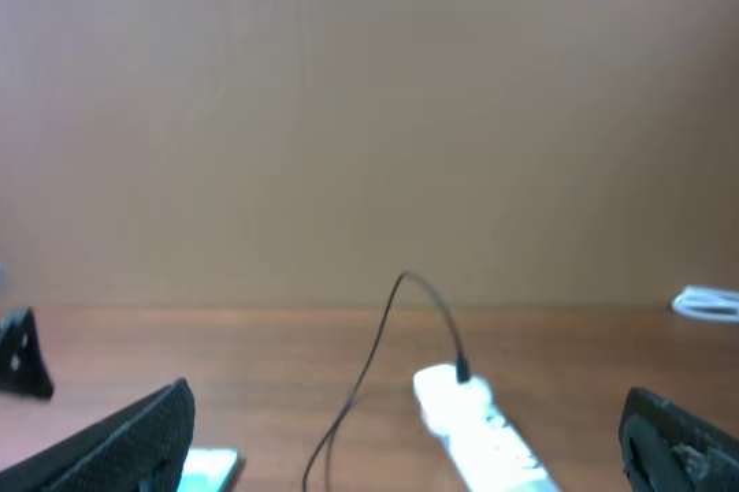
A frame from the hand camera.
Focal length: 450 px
Robot, is the white adaptor at [498, 465] under 6 in from your finger tips? (yes/no)
No
